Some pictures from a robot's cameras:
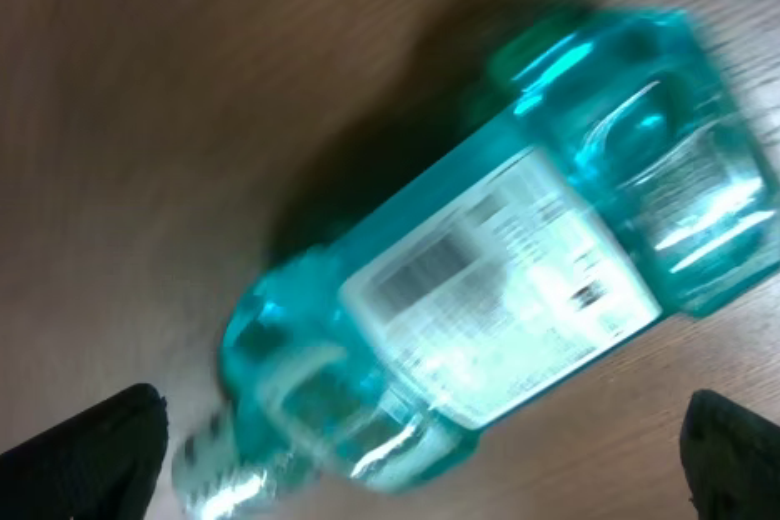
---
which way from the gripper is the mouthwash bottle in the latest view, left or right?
right
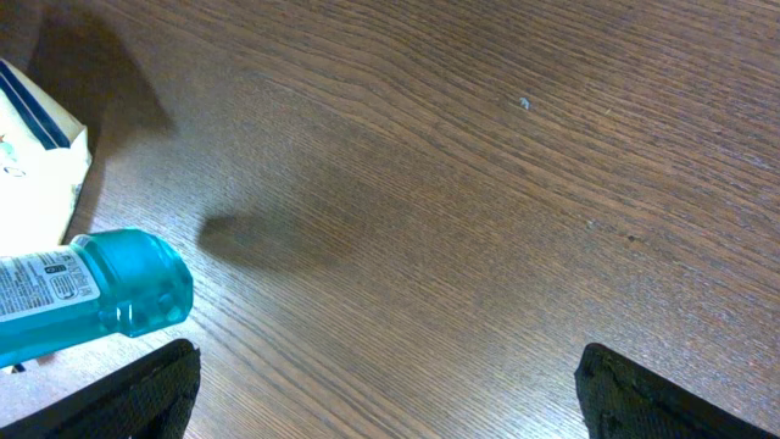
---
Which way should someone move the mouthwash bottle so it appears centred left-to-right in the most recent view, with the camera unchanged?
right
